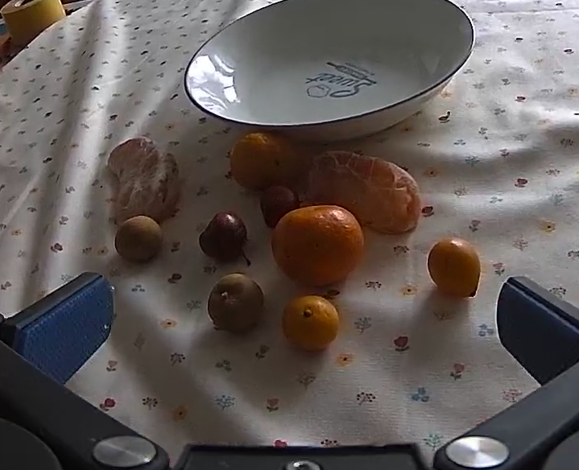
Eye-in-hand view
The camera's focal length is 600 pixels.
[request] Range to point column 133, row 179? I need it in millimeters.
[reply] around 383 mm
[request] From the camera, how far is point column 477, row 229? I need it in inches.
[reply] around 12.0 in
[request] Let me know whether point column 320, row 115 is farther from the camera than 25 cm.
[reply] yes
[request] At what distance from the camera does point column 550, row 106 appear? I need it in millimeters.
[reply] around 363 mm
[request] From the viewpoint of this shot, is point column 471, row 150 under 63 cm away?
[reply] yes
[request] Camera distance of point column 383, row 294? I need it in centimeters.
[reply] around 29.0 cm
